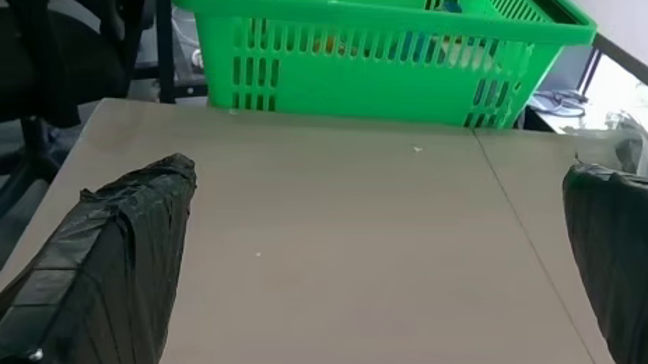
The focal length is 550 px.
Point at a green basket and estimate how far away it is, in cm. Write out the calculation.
Position in the image: (353, 37)
Edge pixels: (178, 6), (562, 49)
Size in pixels = √((562 − 178)² + (49 − 6)²) = 386 px
Actual size ≈ 38.4 cm
Depth = focal length × actual size ÷ size in pixels = 550 × 38.4 ÷ 386 = 54.7 cm
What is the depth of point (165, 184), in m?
0.089
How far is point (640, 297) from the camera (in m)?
0.077
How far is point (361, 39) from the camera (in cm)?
53.8
